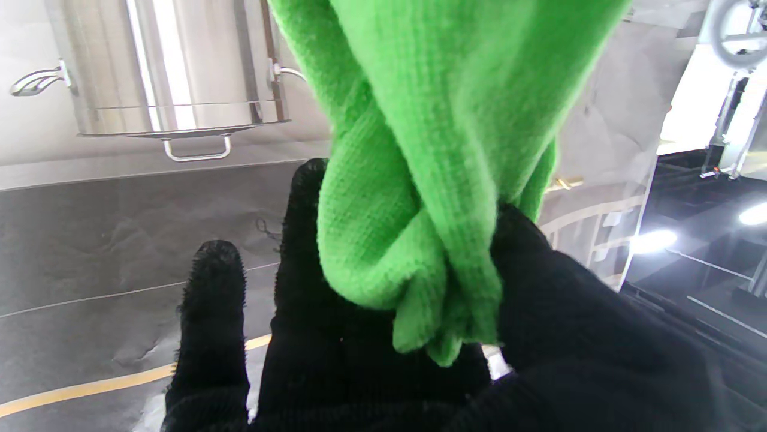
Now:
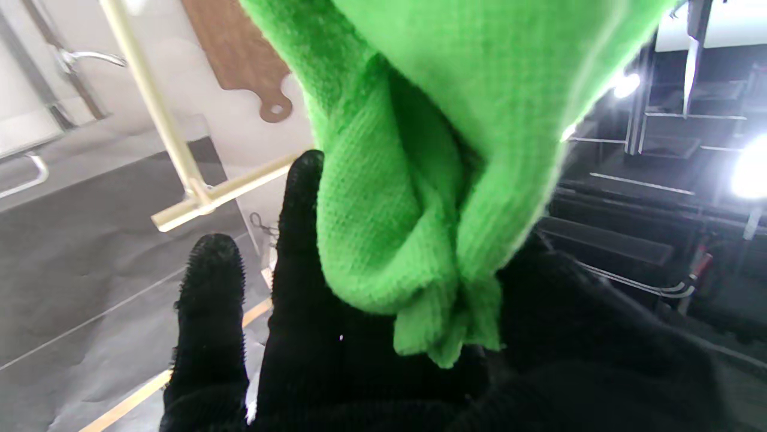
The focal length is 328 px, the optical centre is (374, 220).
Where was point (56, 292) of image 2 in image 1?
[197, 245]
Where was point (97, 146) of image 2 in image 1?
[271, 141]
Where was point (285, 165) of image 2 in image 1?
hidden
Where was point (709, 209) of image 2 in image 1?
out of view
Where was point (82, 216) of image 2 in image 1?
[239, 192]
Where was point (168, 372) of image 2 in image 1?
hidden
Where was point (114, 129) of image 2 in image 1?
[287, 132]
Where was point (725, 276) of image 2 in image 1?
out of view
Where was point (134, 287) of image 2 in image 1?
[250, 261]
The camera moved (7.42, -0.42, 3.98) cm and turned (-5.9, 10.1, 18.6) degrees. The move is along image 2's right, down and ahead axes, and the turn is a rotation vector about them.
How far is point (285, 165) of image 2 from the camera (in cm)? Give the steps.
In image 1: hidden, so can't triangulate
Depth by eye ≈ 32.6 cm
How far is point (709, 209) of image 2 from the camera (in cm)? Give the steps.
In image 1: out of view, so can't triangulate
Depth by eye ≈ 237.9 cm
